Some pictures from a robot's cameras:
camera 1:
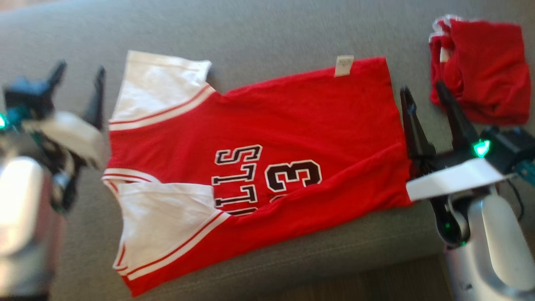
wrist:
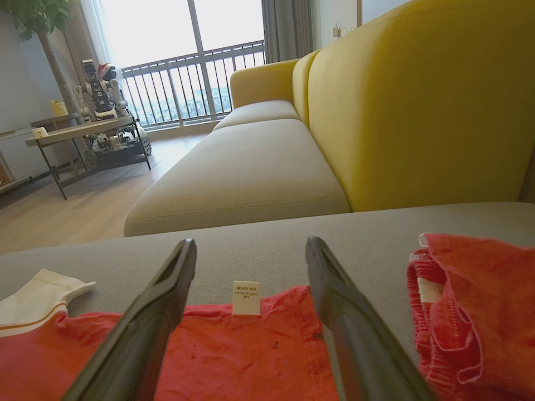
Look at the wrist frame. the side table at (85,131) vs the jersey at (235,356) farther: the side table
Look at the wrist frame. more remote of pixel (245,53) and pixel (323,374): pixel (245,53)
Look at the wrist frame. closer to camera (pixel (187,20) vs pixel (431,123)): pixel (431,123)
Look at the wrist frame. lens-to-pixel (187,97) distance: 3.9m
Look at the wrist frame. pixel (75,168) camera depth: 2.7m
